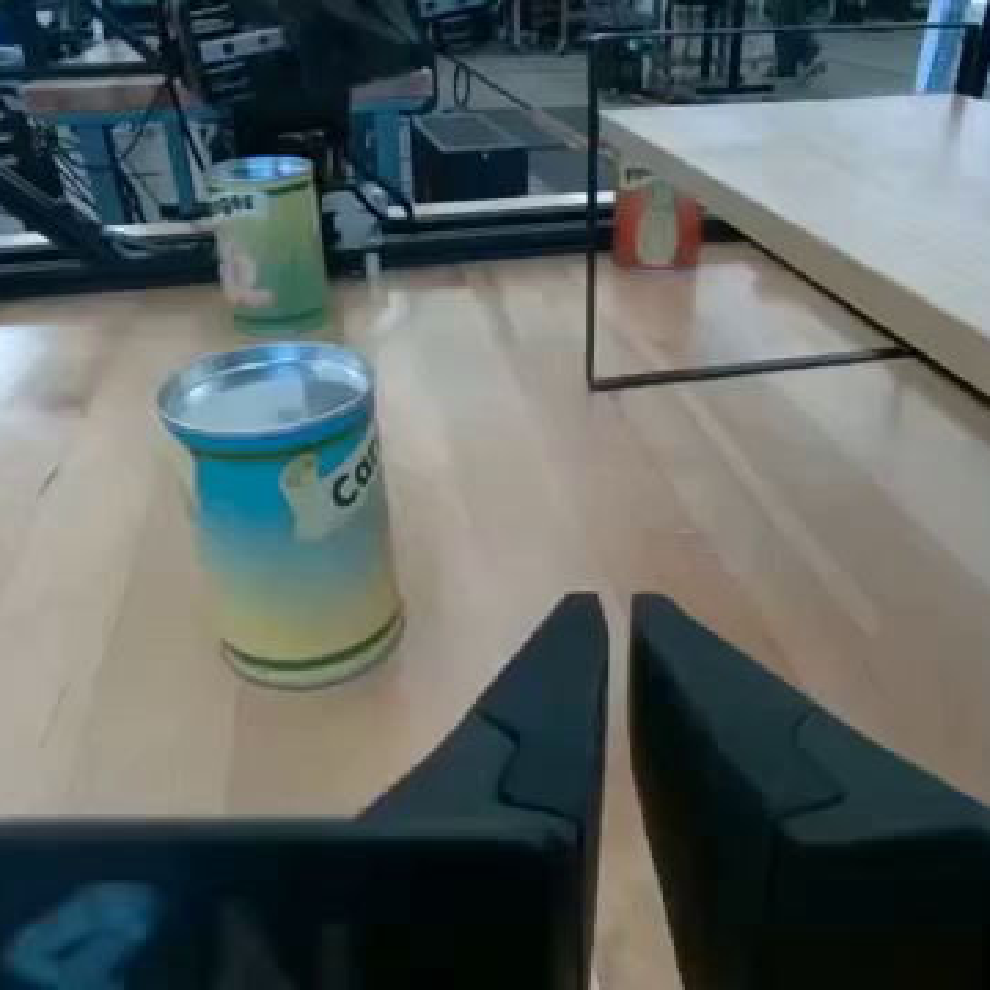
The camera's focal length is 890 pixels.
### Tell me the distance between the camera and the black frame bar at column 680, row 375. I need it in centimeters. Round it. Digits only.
51

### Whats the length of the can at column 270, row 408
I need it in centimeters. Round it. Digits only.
12

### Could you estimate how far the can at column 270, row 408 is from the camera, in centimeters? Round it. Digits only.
28

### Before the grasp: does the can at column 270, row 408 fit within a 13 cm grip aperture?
yes

